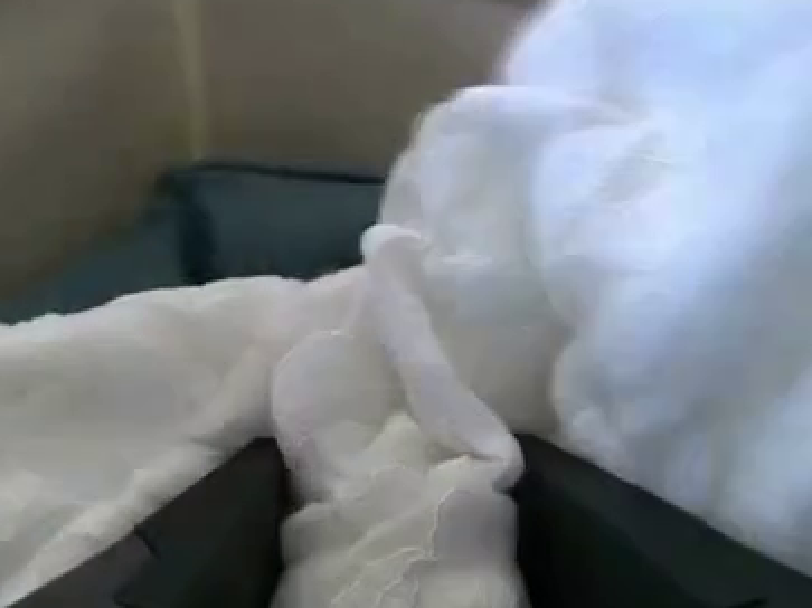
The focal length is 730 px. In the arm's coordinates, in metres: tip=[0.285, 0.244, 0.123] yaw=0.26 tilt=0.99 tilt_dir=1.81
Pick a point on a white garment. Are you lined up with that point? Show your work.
White garment: at (672, 289)
Spot straight below the gripper: (386, 470)
Gap right in the picture ≈ 0.029 m
Gap up in the picture ≈ 0.003 m
Picture right, in the arm's axes = (cos(yaw), sin(yaw)) = (cos(0.26), sin(0.26)) = (0.966, 0.257)
Picture up, in the arm's axes = (-sin(yaw), cos(yaw)) = (-0.257, 0.966)
Move = gap right × picture right + gap up × picture up = 0.029 × (0.966, 0.257) + 0.003 × (-0.257, 0.966) = (0.027, 0.010) m
Goal = tip + move = (0.285, 0.244) + (0.027, 0.010) = (0.312, 0.254) m
Distance to move = √(0.027² + 0.010²) = 0.029 m
Lined up (within 0.02 m)? 0.029 ≥ 0.02, so no
